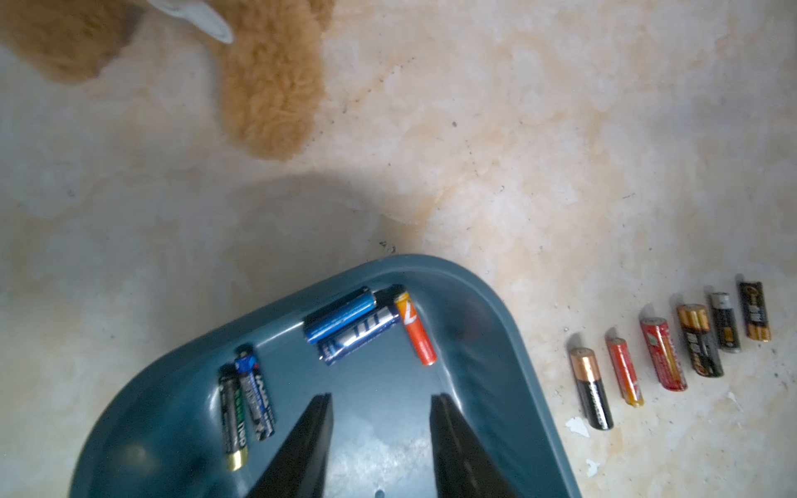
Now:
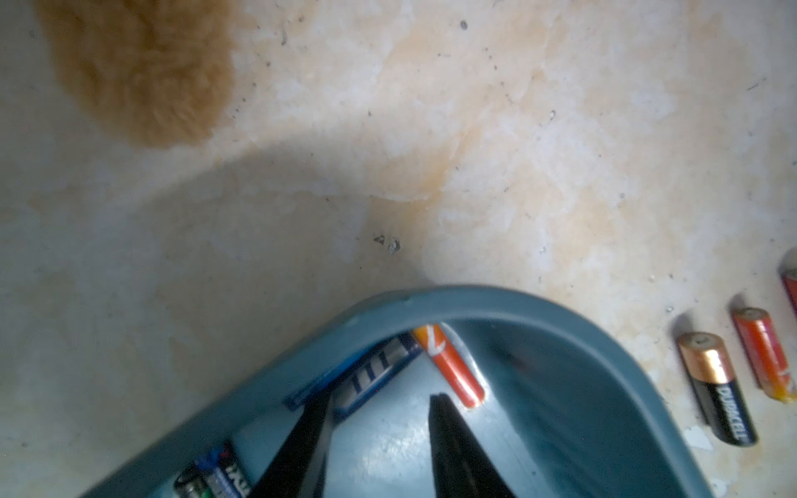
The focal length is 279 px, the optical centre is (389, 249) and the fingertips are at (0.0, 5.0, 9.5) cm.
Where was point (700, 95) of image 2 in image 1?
[594, 195]
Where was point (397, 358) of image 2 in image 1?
[385, 320]
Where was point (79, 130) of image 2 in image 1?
[207, 136]
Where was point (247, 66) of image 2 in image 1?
[319, 120]
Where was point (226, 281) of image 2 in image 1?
[277, 251]
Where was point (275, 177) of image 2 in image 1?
[323, 190]
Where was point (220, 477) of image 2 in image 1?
[252, 380]
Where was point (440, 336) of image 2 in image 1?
[413, 312]
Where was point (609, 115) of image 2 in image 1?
[537, 195]
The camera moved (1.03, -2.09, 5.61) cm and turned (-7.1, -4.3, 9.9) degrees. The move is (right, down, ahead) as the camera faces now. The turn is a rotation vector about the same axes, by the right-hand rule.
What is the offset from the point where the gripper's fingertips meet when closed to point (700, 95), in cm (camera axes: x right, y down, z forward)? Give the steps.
Same point in image 1: (594, 195)
Lens distortion: small
With the camera's turn undone = (594, 195) rotated by (7.1, 4.3, -9.9) degrees = (621, 113)
Parallax in x = 621 − 700 = -79 px
Pixels from centre = 621 − 389 = 232 px
Depth = (focal length × move right − pixels from centre × move ahead) ÷ parallax = (279 × 1.03 − 232 × 5.61) ÷ (-79) = (287.37 − 1301.52) ÷ (-79) = -1014.15 ÷ (-79) = 12.8 cm
Right of the camera ≈ 14.4 cm
Down from the camera ≈ -6.6 cm
Offset = (right, down, depth) − fingertips = (14.4, -6.6, 12.8) − (0.0, 5.0, 9.5) = (14.4, -11.6, 3.3) cm
Would closing now pinch that exact spot? no
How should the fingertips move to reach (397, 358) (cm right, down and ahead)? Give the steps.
Same point in image 1: (385, 320)
Lens distortion: small
With the camera's turn undone = (385, 320) rotated by (7.1, 4.3, -9.9) degrees = (415, 282)
Parallax in y = 282 − 358 = -76 px
Pixels from centre = 282 − 249 = 33 px
Depth = (focal length × move down − pixels from centre × move ahead) ÷ parallax = (279 × (-2.09) − 33 × 5.61) ÷ (-76) = (-583.11 − 185.13) ÷ (-76) = -768.24 ÷ (-76) = 10.1 cm
Right of the camera ≈ 0.3 cm
Down from the camera ≈ 3.7 cm
Offset = (right, down, depth) − fingertips = (0.3, 3.7, 10.1) − (0.0, 5.0, 9.5) = (0.3, -1.3, 0.6) cm
Would closing now pinch that exact spot? maybe
